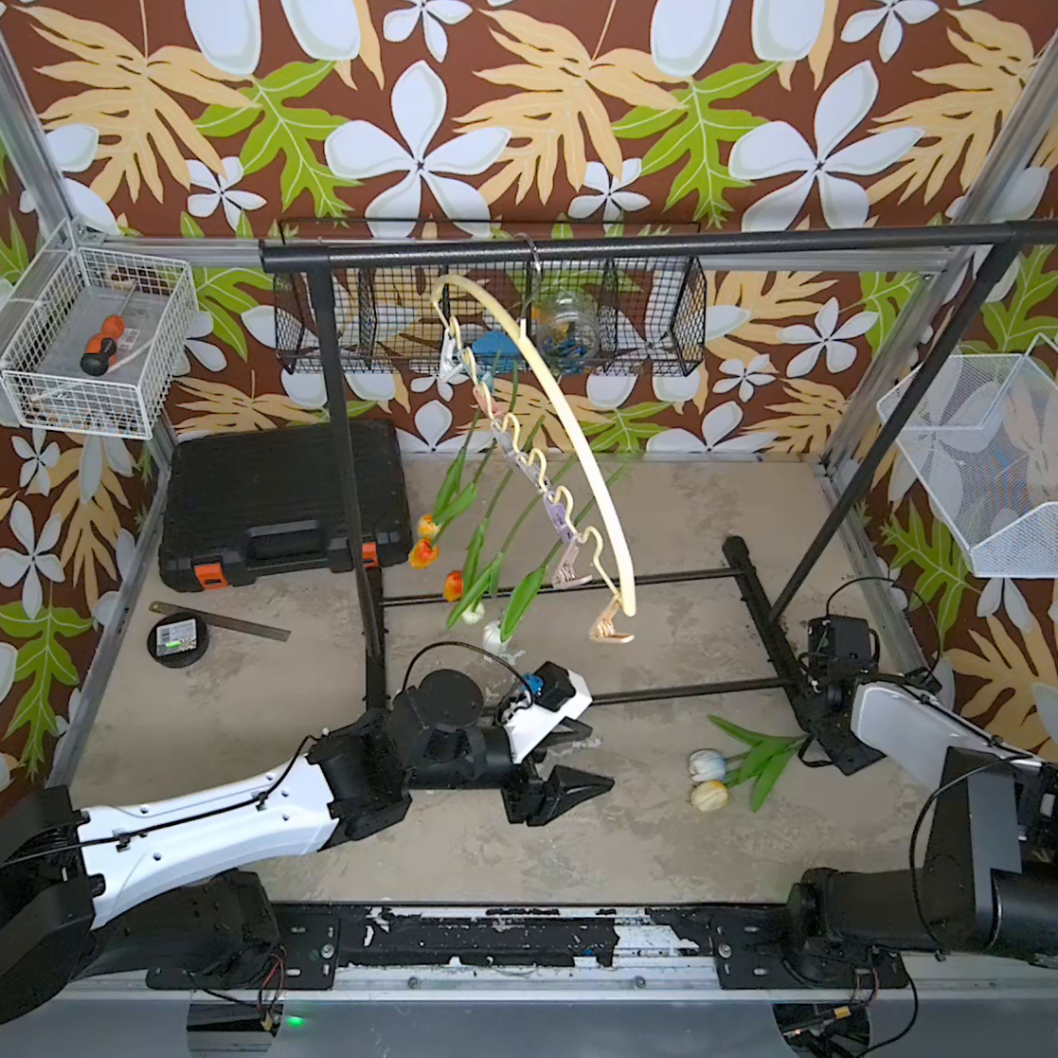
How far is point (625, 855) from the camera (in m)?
0.827
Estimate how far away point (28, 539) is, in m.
0.871
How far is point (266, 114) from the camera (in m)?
0.829
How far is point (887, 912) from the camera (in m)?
0.560
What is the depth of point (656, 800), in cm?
86.6
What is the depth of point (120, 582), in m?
1.118
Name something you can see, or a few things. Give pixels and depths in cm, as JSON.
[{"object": "black metal clothes rack", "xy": [321, 259], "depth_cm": 50.2}, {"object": "red black screwdriver", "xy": [98, 356], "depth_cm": 81.0}, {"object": "black base rail", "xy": [403, 945], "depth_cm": 76.8}, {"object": "white wire basket", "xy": [90, 343], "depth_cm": 81.4}, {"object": "black plastic tool case", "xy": [251, 511], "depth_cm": 107.3}, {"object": "clear plastic jar", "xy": [568, 342], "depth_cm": 97.9}]
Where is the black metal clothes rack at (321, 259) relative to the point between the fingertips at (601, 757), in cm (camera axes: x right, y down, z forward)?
-23.8, -42.1, -18.2
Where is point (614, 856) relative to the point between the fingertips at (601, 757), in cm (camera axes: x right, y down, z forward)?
4.2, 16.6, 14.4
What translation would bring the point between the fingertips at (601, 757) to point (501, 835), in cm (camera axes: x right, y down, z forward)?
-9.2, 14.6, 15.3
